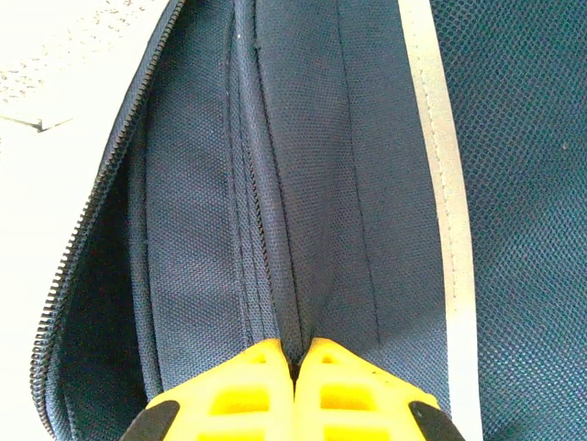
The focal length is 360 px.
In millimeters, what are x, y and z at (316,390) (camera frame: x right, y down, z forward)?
(4, 31, 67)

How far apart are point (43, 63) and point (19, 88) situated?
0.112 metres

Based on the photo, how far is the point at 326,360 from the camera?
81 millimetres

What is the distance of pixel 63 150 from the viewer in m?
0.612

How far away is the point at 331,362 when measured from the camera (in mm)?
80

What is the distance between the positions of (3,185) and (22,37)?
0.352 m

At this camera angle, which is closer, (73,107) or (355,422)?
(355,422)

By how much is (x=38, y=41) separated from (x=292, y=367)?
0.570 meters

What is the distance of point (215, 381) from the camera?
0.231ft

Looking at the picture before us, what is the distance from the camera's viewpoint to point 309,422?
58 millimetres

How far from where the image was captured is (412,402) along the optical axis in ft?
0.206

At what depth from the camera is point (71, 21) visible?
1.396ft

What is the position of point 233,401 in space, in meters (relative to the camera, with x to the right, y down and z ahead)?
(-0.012, 0.034, 0.070)

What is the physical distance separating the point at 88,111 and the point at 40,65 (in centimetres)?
8.8

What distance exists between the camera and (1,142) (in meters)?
0.668

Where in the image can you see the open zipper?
(87,248)
